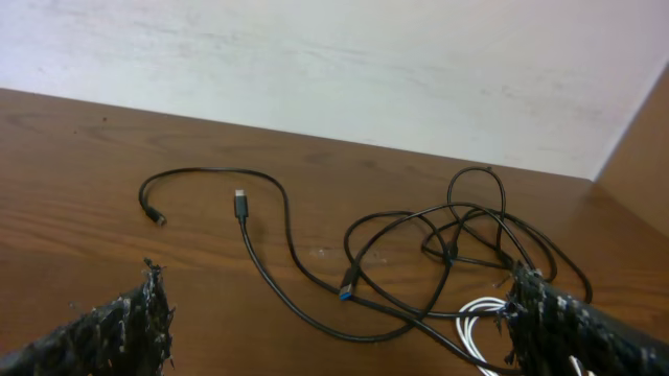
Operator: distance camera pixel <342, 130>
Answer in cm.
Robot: About 60.8 centimeters from the camera.
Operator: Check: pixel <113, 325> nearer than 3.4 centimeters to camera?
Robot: no
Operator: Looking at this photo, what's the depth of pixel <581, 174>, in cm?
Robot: The depth is 65.9 centimeters.
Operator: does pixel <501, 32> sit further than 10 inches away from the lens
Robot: yes
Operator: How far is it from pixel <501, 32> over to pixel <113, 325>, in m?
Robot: That's roughly 0.616 meters.
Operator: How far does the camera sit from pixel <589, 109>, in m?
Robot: Maybe 0.591 meters.
